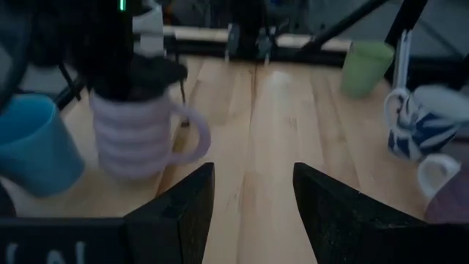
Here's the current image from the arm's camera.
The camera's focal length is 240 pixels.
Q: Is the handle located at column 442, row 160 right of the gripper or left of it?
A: right
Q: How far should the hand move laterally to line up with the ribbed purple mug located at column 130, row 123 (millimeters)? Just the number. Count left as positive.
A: 117
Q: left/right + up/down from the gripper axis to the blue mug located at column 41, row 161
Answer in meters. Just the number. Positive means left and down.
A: (0.226, 0.062)
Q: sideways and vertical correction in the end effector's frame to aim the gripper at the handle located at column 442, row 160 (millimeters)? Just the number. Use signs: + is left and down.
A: (-262, 83)
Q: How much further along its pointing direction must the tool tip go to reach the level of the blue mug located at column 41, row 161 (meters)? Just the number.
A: 0.136
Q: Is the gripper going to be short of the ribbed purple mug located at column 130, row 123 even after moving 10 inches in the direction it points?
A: No
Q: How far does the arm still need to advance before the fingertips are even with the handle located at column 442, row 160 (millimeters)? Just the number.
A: 185
